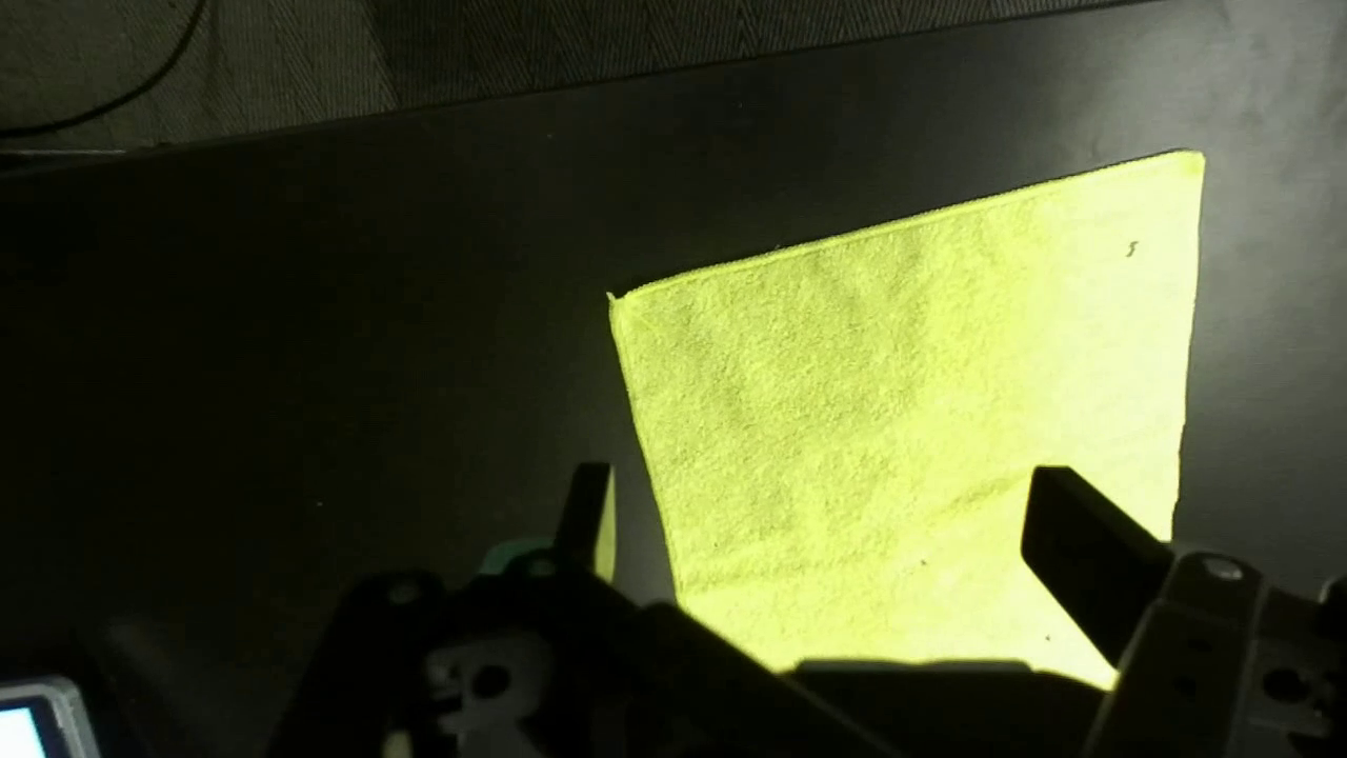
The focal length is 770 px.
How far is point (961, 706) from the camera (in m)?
0.089
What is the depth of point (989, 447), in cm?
46.2
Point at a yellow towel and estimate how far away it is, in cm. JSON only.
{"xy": [867, 370], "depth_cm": 44.3}
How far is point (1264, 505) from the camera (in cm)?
47.5
